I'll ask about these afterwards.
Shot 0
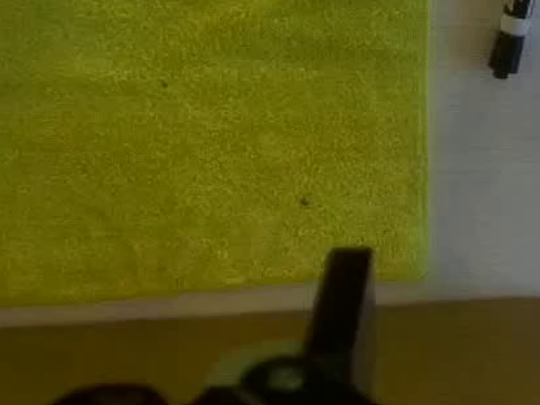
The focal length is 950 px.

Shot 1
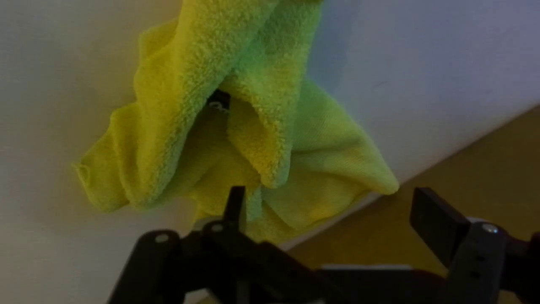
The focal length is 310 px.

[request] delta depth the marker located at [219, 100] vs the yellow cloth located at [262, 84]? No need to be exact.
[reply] About 33 mm further away.
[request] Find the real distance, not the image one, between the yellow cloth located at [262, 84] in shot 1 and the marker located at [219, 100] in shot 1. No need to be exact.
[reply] About 45 mm, straight-line.
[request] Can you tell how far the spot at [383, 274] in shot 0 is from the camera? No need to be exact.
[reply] Its depth is about 624 mm.
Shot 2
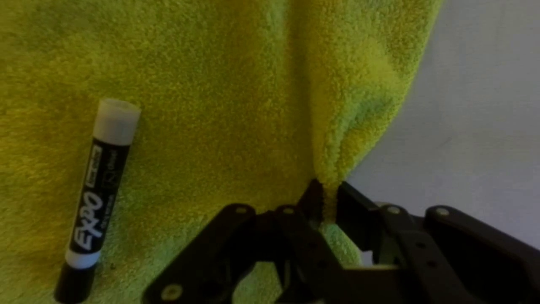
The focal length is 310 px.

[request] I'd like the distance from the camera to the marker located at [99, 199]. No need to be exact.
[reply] The camera is 157 mm from the marker located at [99, 199].
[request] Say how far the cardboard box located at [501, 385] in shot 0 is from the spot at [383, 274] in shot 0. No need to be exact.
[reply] About 119 mm.
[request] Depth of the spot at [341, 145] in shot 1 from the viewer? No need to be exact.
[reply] Estimated at 244 mm.
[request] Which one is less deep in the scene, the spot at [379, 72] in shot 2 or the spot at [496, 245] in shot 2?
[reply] That's the spot at [496, 245] in shot 2.
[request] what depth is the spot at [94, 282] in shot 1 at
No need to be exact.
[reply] The depth is 357 mm.
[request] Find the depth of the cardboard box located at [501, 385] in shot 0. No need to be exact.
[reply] It's about 537 mm away.
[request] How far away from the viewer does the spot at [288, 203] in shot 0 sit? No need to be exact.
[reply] It's about 607 mm away.
